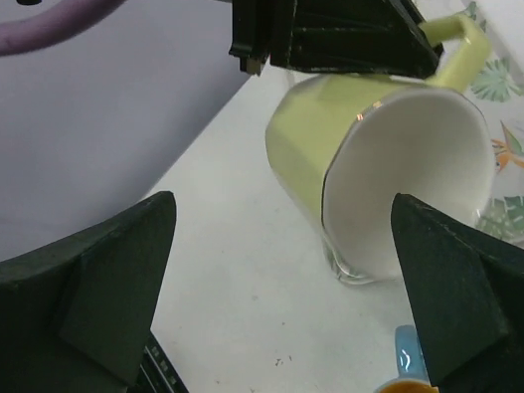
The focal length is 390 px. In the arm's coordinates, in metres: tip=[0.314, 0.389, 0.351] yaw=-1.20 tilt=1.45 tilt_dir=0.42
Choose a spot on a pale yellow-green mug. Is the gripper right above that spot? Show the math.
Pale yellow-green mug: at (351, 139)
Spot straight below the gripper: (416, 328)
Offset right in the image ≈ 0.029 m, after correcting for the viewing angle (in raw pixels, the point is left of the landing spot)
Offset up in the image ≈ 0.022 m
Image right, in the arm's axes = (cos(yaw), sin(yaw)) = (cos(-1.20), sin(-1.20)) = (0.362, -0.932)
Image up, in the arm's axes = (-sin(yaw), cos(yaw)) = (0.932, 0.362)
Move = offset right × image right + offset up × image up = 0.029 × (0.362, -0.932) + 0.022 × (0.932, 0.362) = (0.031, -0.019) m
Goal = tip + move = (0.314, 0.389) + (0.031, -0.019) = (0.345, 0.370) m
Distance to move = √(0.031² + (-0.019)²) = 0.036 m
Lined up (within 0.02 m)? 0.036 ≥ 0.02, so no
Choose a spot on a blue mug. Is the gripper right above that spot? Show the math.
Blue mug: at (407, 370)
Spot straight below the gripper: (416, 328)
Offset right in the image ≈ 0.001 m
Offset up in the image ≈ -0.044 m
Image right, in the arm's axes = (cos(yaw), sin(yaw)) = (cos(-1.20), sin(-1.20)) = (0.362, -0.932)
Image up, in the arm's axes = (-sin(yaw), cos(yaw)) = (0.932, 0.362)
Move = offset right × image right + offset up × image up = 0.001 × (0.362, -0.932) + (-0.044) × (0.932, 0.362) = (-0.041, -0.017) m
Goal = tip + move = (0.314, 0.389) + (-0.041, -0.017) = (0.273, 0.372) m
Distance to move = √((-0.041)² + (-0.017)²) = 0.044 m
Lined up (within 0.02 m)? 0.044 ≥ 0.02, so no
